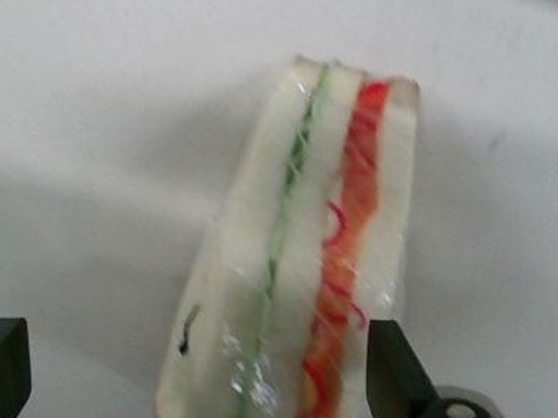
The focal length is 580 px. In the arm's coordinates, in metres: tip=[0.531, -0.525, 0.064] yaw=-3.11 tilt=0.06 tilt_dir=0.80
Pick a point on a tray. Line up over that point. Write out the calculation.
Tray: at (69, 3)
Spot straight below the gripper: (203, 328)
Gap right in the picture ≈ -0.054 m
Gap up in the picture ≈ 0.093 m
Picture right, in the arm's axes = (cos(yaw), sin(yaw)) = (cos(-3.11), sin(-3.11)) = (-1.000, -0.032)
Picture up, in the arm's axes = (-sin(yaw), cos(yaw)) = (0.032, -1.000)
Move = gap right × picture right + gap up × picture up = -0.054 × (-1.000, -0.032) + 0.093 × (0.032, -1.000) = (0.057, -0.091) m
Goal = tip + move = (0.531, -0.525) + (0.057, -0.091) = (0.588, -0.616) m
Length of the move = √(0.057² + (-0.091)²) = 0.107 m
Lined up to begin with (within 0.02 m)? 0.107 ≥ 0.02, so no
